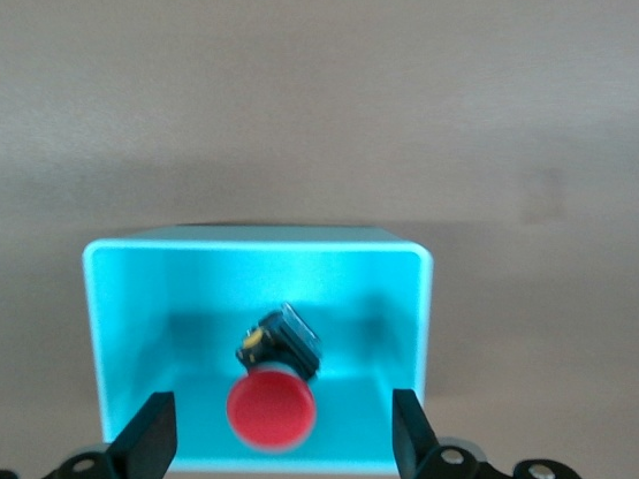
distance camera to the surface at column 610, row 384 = 27.4 cm
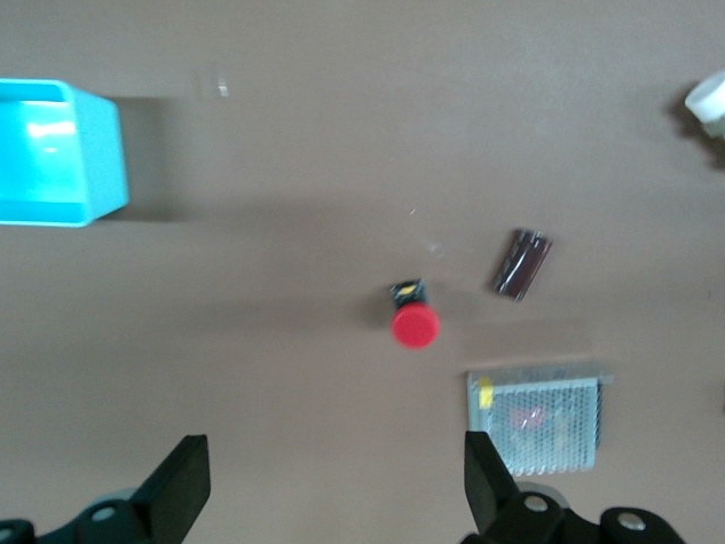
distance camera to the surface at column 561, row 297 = 42.4 cm
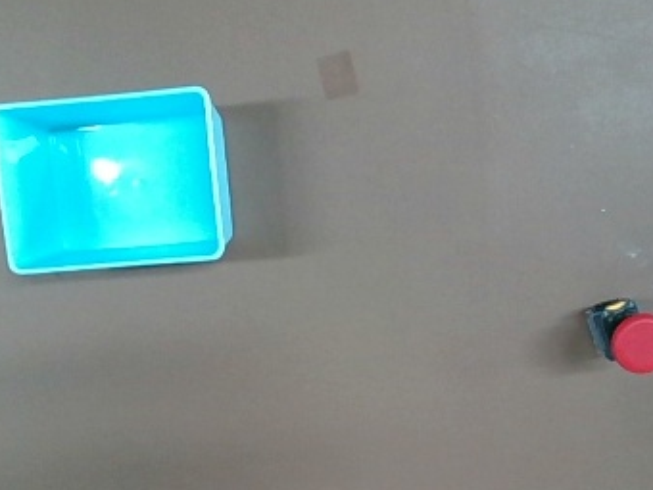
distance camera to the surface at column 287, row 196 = 54.5 cm
